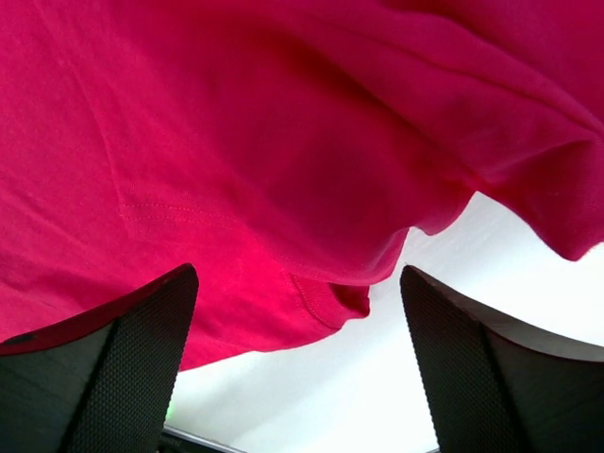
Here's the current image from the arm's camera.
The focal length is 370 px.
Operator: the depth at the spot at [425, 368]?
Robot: 4.8 in, roughly.
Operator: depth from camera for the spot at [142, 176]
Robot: About 6.5 in.
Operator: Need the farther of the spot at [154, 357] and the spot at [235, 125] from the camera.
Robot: The spot at [235, 125].
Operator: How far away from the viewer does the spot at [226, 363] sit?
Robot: Around 10.3 in.
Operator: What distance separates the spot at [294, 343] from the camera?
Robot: About 8.8 in.
